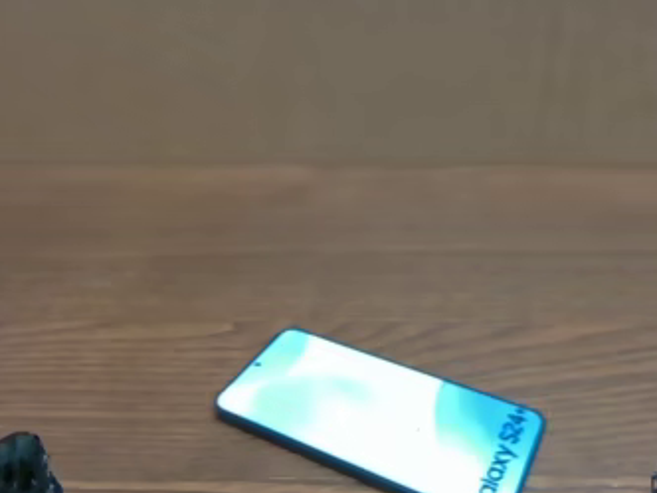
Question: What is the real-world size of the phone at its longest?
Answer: 15.5 cm.

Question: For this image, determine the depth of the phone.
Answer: 31.1 cm.

